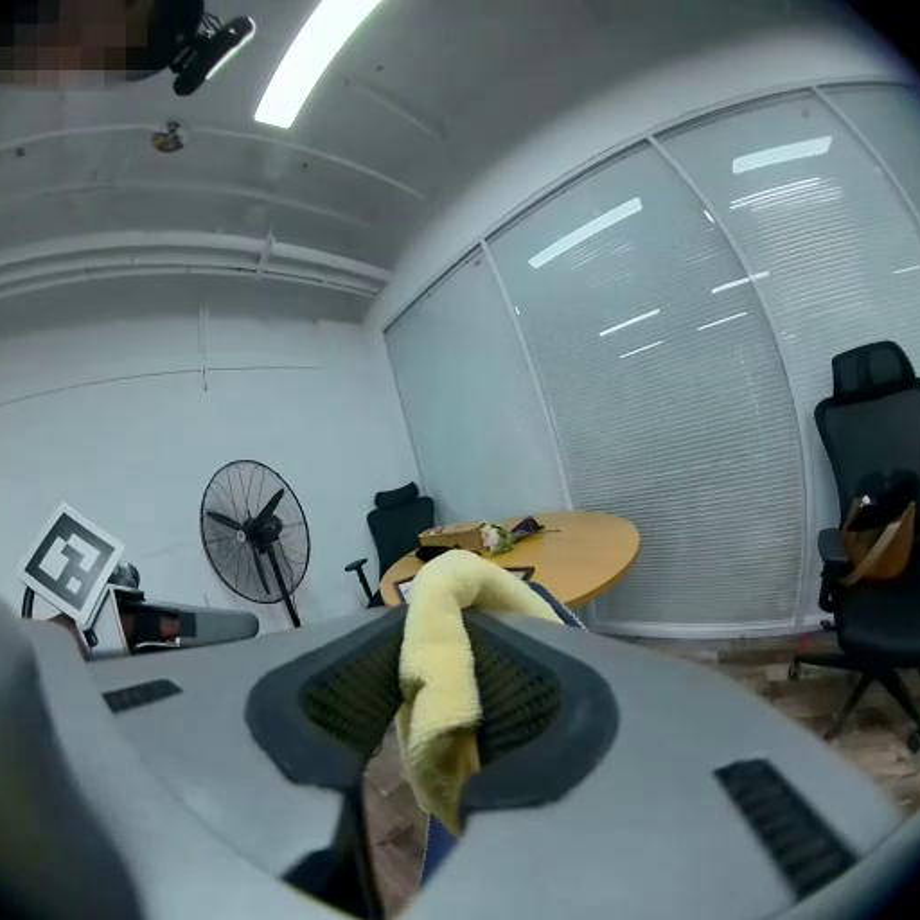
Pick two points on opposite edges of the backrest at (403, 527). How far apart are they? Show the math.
Real span ≈ 45.2 cm
Edges: (372, 535), (433, 520)
Apparent span = √((433 − 372)² + (535 − 520)²) = 63 px
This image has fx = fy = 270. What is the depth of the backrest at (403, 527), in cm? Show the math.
Depth = focal length × real span ÷ apparent span = 270 × 45.2 ÷ 63 = 193.7 cm
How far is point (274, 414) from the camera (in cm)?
160.4
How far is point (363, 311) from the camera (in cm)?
215.0
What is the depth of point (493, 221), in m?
1.209
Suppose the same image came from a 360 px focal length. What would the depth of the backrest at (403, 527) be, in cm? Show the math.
Depth = focal length × real span ÷ apparent span = 360 × 45.2 ÷ 63 = 258.3 cm
